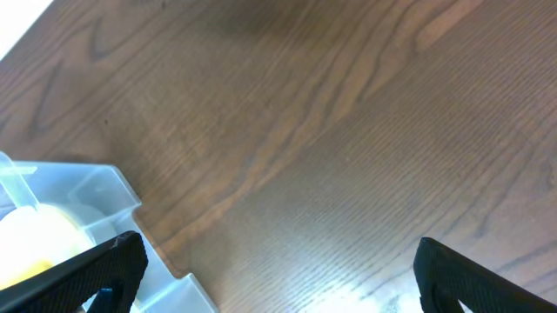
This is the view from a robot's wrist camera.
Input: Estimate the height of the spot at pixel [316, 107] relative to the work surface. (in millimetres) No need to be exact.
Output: Measured up from the work surface, the spot at pixel [316, 107] is at 0 mm.
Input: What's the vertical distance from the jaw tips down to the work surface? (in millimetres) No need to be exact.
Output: The tool tip's height over the work surface is 215 mm.
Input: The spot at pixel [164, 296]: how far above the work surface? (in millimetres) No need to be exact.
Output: The spot at pixel [164, 296] is 16 mm above the work surface.
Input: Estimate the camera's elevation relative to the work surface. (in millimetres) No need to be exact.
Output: The camera is 306 mm above the work surface.
